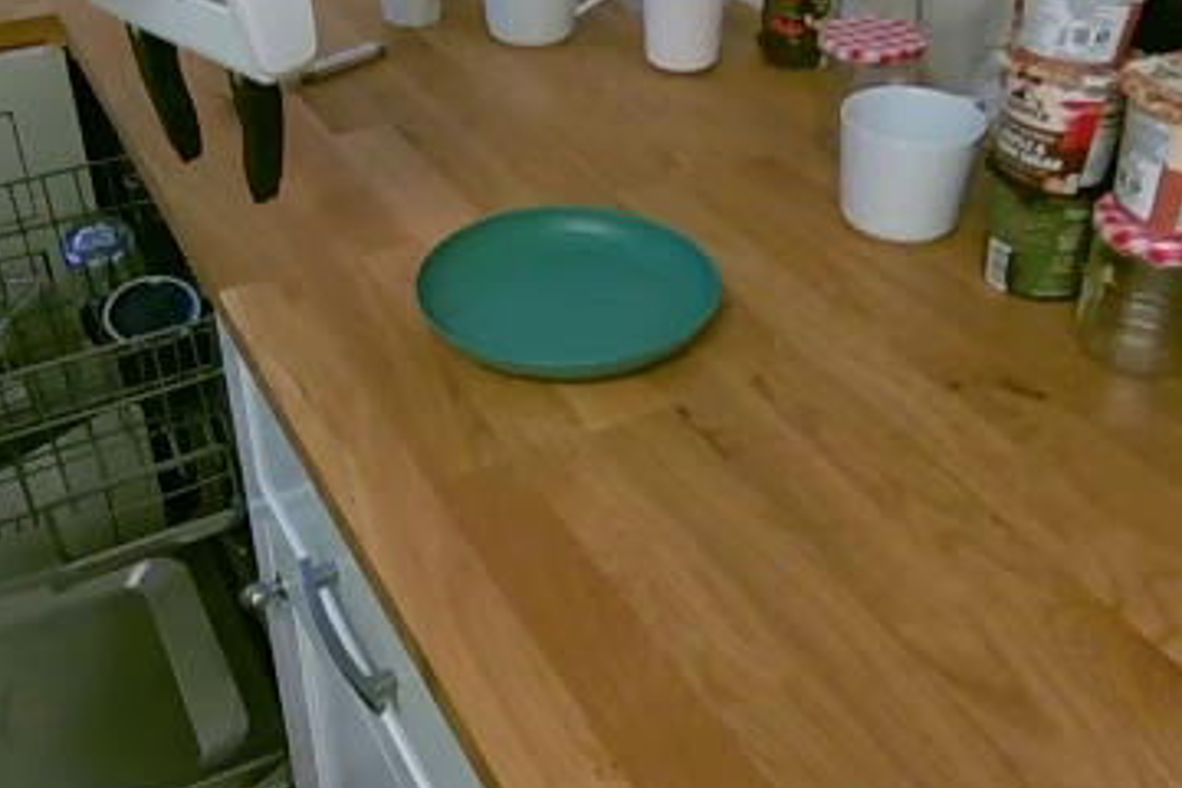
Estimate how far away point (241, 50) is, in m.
0.69
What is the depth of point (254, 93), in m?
0.73
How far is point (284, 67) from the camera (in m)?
0.69
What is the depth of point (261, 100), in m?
0.74
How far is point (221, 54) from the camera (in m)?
0.71
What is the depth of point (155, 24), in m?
0.75
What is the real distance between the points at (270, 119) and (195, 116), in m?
0.10
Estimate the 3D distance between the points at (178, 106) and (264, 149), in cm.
9.4
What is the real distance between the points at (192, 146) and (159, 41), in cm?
7.5
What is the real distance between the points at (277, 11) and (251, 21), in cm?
1.6
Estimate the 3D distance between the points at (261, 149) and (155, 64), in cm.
9.9
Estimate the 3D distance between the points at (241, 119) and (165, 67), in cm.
9.0
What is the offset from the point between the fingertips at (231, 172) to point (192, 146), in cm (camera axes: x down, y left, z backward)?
-1.9, 3.1, -1.9
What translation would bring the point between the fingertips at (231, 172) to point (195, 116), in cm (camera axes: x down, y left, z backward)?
-3.8, 2.7, -1.3
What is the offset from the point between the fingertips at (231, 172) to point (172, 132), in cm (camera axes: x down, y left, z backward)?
-2.6, 4.0, -0.7
